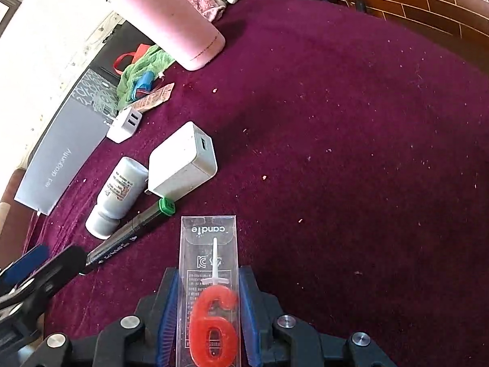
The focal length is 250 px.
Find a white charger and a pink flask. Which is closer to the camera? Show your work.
White charger: pixel (183, 162), depth ~ 16.6 cm
Pink flask: pixel (145, 9), depth ~ 19.6 cm
Depths: 16.6 < 19.6
Answer: white charger
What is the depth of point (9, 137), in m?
1.386
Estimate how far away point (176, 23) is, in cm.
21.7
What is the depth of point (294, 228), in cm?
11.8
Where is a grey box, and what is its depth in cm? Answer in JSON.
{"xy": [78, 127], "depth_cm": 36.6}
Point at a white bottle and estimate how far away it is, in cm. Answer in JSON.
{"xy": [127, 182], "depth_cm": 21.1}
